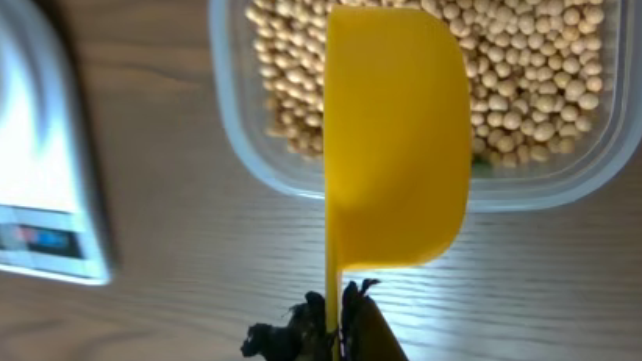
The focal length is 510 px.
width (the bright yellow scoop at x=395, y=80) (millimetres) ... 30
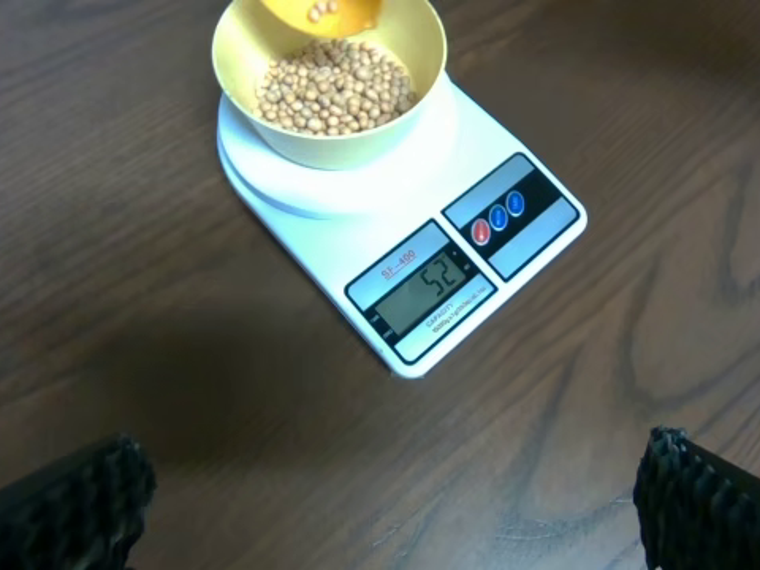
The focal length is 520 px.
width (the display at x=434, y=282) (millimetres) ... 21
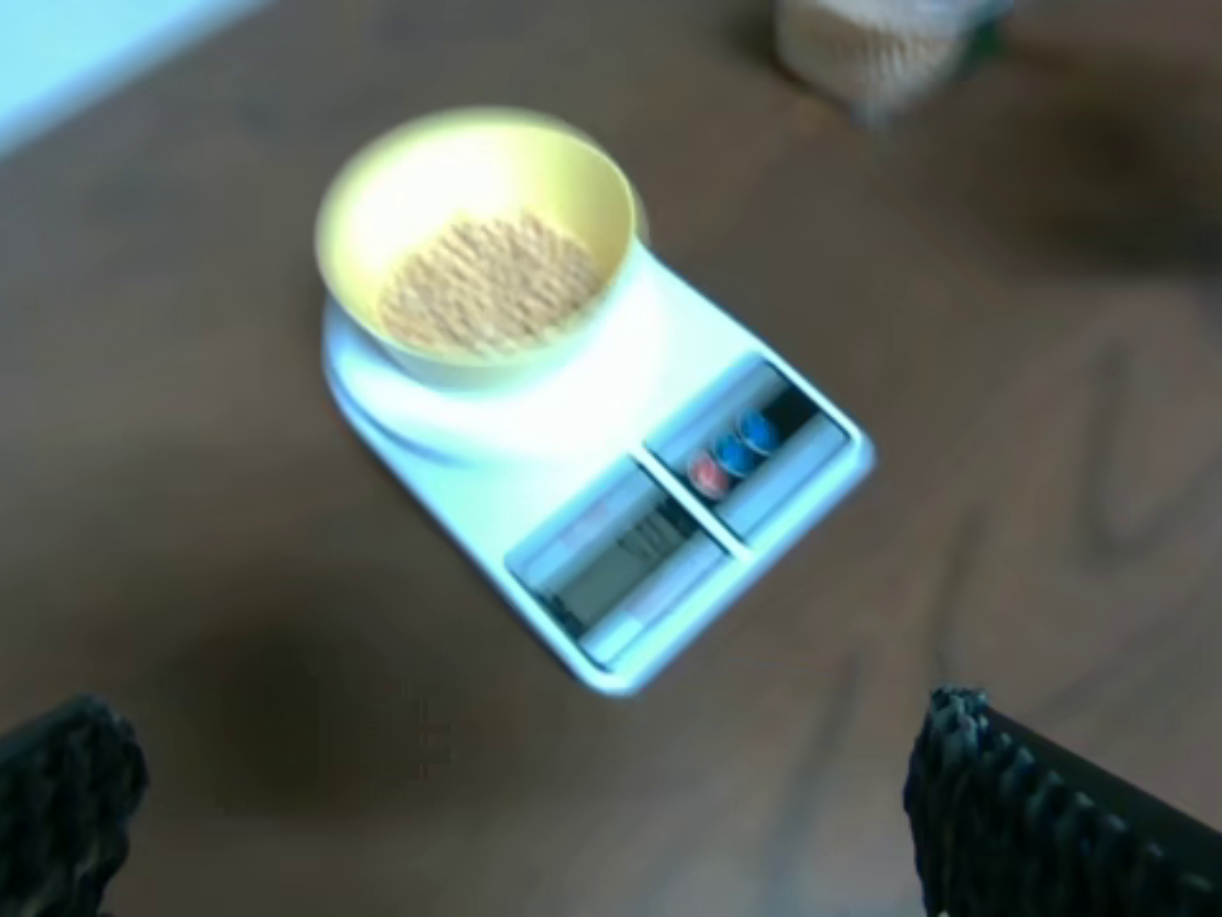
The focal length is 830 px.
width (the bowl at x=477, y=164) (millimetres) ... 113
